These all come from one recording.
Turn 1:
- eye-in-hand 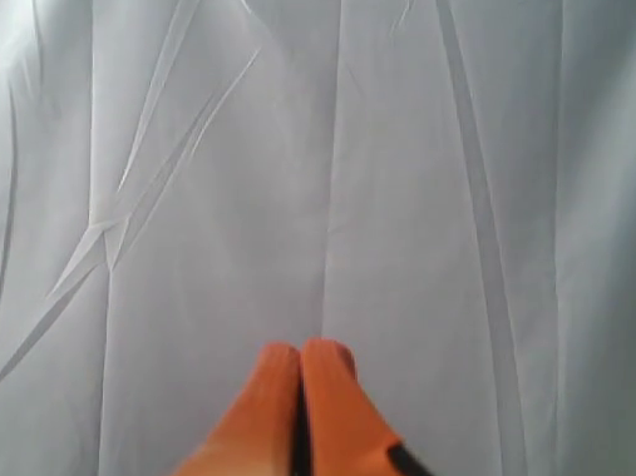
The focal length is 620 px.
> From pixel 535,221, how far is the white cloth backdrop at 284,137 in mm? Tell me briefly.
Close to 299 millimetres.
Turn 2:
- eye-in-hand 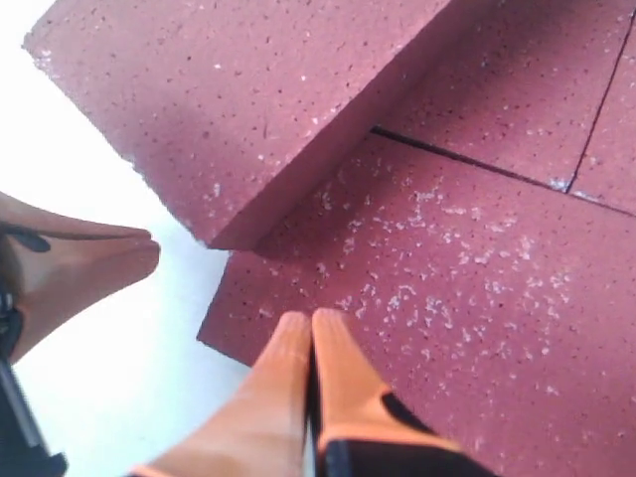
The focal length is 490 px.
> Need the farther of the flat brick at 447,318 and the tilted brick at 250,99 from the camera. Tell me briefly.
The flat brick is further.
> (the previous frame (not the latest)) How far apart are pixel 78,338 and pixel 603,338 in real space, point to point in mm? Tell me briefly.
Approximately 596 millimetres.
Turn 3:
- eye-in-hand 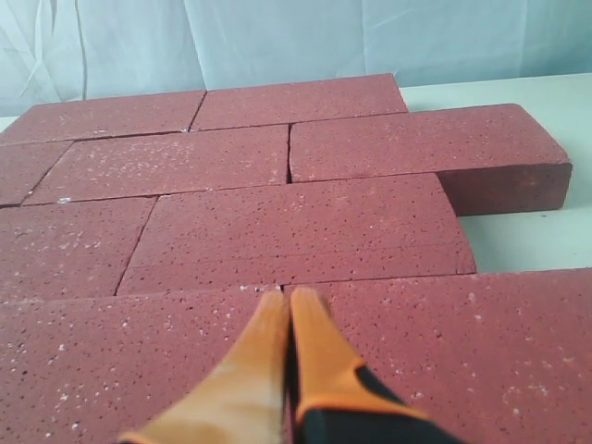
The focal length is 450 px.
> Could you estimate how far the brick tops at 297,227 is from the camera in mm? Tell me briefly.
The depth is 340 millimetres.
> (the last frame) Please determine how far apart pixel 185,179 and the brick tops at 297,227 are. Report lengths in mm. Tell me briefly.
130 millimetres or so.
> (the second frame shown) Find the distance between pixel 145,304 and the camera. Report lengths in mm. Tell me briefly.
About 281 millimetres from the camera.
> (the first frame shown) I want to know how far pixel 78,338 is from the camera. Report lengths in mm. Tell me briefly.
I'd estimate 710 millimetres.
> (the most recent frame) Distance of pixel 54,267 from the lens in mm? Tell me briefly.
It's 333 millimetres away.
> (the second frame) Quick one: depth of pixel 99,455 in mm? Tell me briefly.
Its depth is about 278 millimetres.
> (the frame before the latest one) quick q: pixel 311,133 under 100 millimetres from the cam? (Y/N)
N
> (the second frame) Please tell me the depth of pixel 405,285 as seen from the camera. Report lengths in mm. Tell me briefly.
Pixel 405,285 sits about 209 millimetres away.
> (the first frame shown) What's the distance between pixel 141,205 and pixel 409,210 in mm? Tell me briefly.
About 305 millimetres.
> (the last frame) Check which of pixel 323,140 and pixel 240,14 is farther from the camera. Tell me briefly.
Pixel 240,14.
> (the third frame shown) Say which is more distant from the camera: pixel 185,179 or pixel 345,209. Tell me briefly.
Pixel 185,179 is farther.
